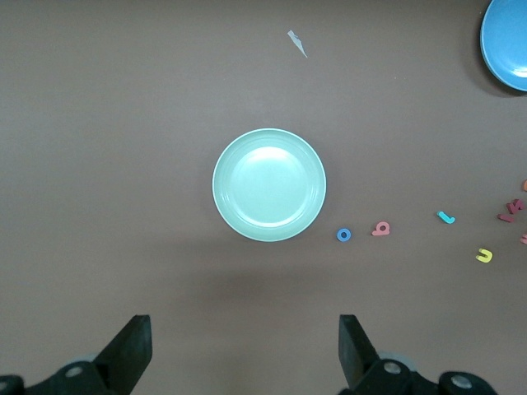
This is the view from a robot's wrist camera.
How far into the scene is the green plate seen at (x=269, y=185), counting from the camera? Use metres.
Approx. 0.57 m.

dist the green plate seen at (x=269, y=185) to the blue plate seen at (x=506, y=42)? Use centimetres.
Approx. 48 cm.

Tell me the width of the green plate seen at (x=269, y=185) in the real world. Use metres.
Approx. 0.20 m.

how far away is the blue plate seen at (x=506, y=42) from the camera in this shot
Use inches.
Approx. 22 in.

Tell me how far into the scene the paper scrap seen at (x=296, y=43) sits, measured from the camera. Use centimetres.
Approx. 55 cm.

